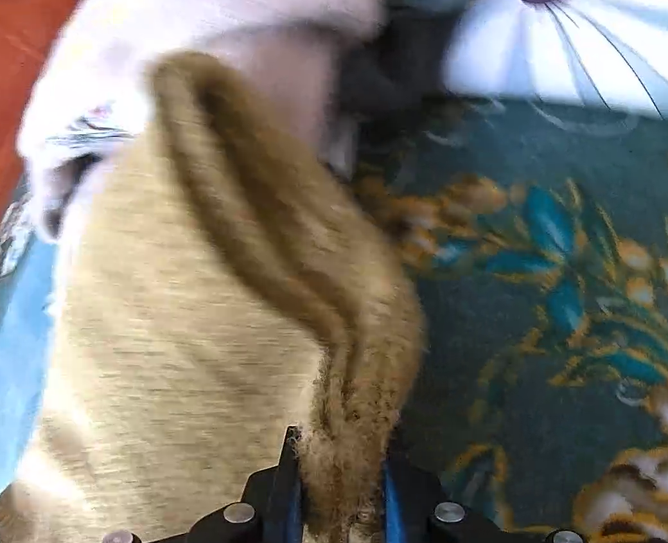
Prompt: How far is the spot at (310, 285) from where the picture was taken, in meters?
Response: 0.140 meters

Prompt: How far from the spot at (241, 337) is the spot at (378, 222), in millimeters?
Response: 104 millimeters

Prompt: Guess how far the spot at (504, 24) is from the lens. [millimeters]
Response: 179 millimeters

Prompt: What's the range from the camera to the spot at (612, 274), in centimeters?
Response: 14.2 centimeters

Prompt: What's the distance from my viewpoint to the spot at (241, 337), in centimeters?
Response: 14.5 centimeters

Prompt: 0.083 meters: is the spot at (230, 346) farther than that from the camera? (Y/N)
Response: Y

